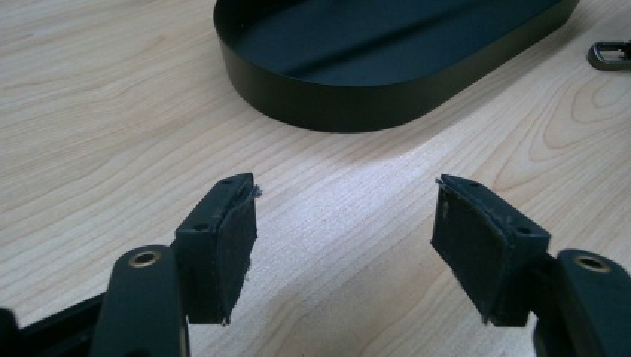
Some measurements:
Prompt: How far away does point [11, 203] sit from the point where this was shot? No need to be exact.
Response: 145 mm.

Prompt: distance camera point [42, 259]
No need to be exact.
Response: 130 mm.

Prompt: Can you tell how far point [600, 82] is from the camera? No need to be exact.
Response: 197 mm.

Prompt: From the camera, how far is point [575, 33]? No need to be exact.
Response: 230 mm.

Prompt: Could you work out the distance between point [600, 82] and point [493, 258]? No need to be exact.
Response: 200 mm.

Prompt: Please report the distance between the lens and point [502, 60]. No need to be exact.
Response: 201 mm.

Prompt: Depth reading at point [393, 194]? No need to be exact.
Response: 150 mm.

